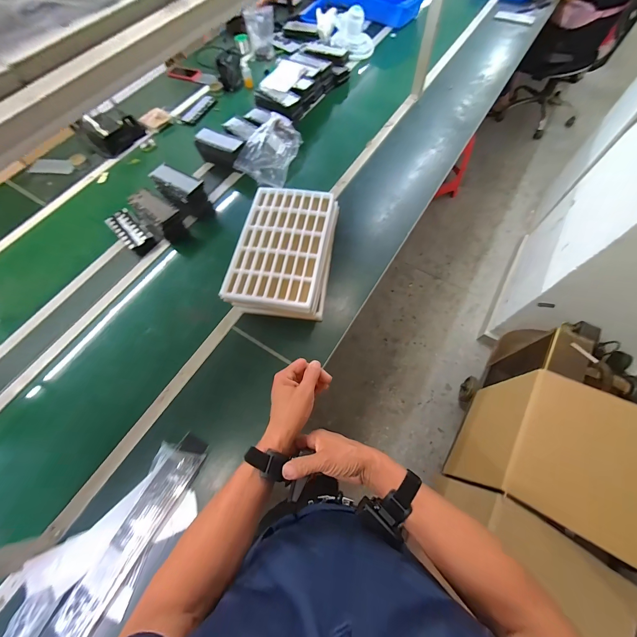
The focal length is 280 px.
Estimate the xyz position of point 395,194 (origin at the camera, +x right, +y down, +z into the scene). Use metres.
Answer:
(0.290, -0.468, 1.047)

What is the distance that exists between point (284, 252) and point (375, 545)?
0.682 m

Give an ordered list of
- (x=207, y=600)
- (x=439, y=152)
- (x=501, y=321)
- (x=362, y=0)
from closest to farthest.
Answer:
(x=207, y=600)
(x=439, y=152)
(x=501, y=321)
(x=362, y=0)

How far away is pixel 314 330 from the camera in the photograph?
81.9 centimetres

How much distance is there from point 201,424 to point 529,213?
210.8 cm

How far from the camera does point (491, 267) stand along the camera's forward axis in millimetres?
1620

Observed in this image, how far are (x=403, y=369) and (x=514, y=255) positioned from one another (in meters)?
0.942

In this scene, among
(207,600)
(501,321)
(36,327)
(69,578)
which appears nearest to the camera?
(207,600)

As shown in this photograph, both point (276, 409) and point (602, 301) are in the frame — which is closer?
point (276, 409)

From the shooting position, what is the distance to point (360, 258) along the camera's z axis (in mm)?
913

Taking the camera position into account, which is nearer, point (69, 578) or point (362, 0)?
point (69, 578)

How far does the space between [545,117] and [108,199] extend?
2.751 meters

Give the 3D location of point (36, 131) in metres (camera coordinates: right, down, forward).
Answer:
(-0.289, -0.191, 0.284)

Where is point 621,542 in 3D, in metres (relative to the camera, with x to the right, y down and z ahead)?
(0.597, 0.441, 0.547)

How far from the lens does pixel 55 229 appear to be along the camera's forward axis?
3.443 ft

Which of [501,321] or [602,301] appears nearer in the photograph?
[602,301]

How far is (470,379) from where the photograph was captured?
137.6cm

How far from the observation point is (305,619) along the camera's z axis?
24.5 cm

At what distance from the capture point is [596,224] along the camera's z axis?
0.919 metres

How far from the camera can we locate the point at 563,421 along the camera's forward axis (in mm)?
664

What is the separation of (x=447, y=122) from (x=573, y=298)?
2.829 feet

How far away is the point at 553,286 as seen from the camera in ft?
3.339

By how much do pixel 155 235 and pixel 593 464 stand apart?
132.9cm
